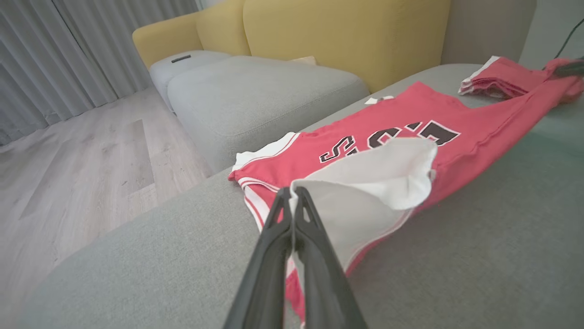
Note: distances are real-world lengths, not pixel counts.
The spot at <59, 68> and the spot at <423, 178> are 387.6 cm apart.
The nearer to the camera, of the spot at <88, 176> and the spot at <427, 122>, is the spot at <427, 122>.
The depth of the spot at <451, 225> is 22.5 cm.
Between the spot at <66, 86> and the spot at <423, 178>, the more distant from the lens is the spot at <66, 86>.
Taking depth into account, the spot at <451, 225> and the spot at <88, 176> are 180.3 cm apart.
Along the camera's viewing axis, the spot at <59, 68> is 247.5 cm out.
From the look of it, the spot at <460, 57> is 79.3 cm from the camera.
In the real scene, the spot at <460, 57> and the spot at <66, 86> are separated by 387.5 cm, point to point.
